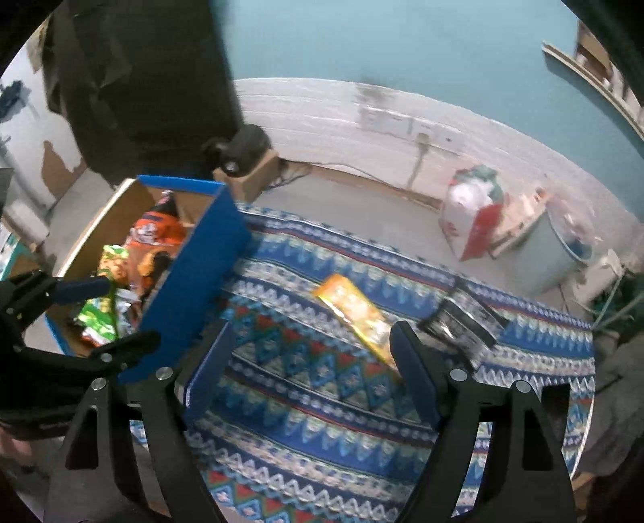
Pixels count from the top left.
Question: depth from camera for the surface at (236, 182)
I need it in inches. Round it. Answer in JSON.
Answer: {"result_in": 34}

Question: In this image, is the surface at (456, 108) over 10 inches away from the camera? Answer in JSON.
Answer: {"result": true}

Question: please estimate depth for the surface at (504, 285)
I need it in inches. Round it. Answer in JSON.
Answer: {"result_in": 27}

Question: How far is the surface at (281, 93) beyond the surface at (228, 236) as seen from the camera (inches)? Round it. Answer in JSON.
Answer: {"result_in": 17}

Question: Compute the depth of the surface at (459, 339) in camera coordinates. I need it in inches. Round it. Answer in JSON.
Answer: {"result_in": 10}

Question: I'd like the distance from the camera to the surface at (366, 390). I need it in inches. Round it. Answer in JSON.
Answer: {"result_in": 10}

